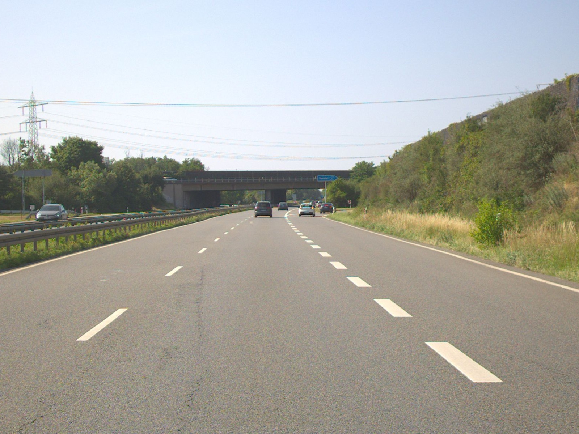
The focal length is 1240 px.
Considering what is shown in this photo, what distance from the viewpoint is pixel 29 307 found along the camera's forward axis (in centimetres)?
1802

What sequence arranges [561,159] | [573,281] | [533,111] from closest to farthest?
[573,281] < [561,159] < [533,111]

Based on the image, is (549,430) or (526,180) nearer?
(549,430)

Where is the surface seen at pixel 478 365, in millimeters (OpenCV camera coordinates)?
(1790, 1396, 11762)

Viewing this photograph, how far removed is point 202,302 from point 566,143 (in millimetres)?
33397

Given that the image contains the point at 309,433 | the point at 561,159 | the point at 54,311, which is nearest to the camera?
the point at 309,433

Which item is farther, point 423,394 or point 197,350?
point 197,350

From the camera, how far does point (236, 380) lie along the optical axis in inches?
420

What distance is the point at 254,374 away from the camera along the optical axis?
10.9 m

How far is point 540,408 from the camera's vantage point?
937 centimetres

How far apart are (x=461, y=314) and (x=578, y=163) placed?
31.3 metres

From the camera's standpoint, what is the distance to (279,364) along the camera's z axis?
11718 mm

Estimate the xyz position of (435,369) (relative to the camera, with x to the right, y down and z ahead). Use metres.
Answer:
(1.34, 1.39, 11.40)

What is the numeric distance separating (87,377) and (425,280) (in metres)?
15.0

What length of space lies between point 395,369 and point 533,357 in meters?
1.64

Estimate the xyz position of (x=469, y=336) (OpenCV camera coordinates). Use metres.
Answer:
(2.08, 1.38, 14.34)

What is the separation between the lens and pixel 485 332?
14844 mm

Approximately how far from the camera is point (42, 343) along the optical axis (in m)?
13.5

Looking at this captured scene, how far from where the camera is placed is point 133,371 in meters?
11.2

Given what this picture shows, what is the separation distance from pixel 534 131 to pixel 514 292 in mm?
30375

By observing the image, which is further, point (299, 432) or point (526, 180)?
point (526, 180)

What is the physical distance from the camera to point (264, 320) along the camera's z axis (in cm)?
1621

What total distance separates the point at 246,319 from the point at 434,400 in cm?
688
